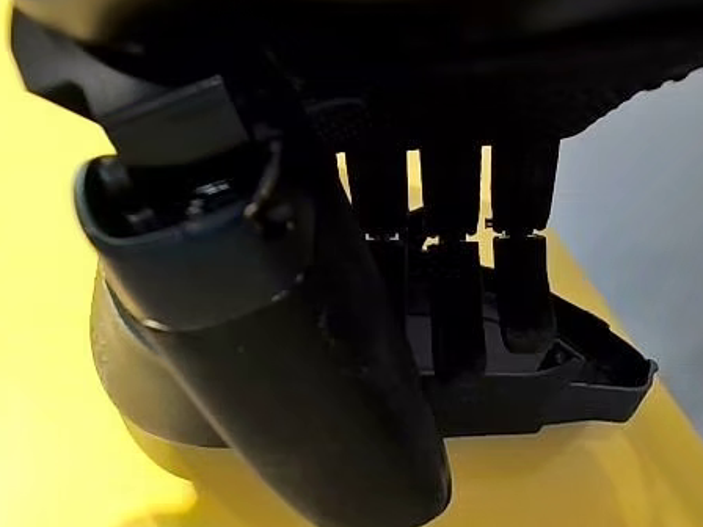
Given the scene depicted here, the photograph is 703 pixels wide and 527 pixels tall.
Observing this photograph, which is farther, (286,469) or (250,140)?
(286,469)

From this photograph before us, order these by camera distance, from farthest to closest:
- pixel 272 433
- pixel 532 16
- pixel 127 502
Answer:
pixel 127 502 > pixel 272 433 > pixel 532 16

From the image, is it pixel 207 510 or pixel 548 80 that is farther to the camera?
pixel 207 510

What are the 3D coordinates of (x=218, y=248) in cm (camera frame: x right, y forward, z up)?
(-1.4, 5.5, 0.1)

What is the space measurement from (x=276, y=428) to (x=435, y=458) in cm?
3.7

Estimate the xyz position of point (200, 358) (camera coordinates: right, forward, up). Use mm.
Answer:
(-19, 63, -12)

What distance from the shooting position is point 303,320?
0.06 meters

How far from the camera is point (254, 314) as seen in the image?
0.06m

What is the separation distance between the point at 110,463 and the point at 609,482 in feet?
0.81

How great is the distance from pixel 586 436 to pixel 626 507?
1.68 inches

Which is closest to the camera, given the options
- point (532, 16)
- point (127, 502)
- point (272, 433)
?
point (532, 16)

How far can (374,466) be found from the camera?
79mm

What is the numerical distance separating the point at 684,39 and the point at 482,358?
8.8 cm

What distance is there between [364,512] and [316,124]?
0.07m

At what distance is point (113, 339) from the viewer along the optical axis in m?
0.13

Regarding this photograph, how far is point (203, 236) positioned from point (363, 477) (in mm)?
51

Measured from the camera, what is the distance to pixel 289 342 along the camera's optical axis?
6.2 centimetres

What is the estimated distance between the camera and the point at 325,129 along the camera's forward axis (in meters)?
0.07

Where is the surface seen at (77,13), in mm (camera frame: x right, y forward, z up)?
(-26, 51, 23)

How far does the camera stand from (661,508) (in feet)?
0.79

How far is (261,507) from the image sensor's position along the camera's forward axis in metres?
0.17

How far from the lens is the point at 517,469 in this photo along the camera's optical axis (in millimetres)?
225

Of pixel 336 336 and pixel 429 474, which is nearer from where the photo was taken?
pixel 336 336
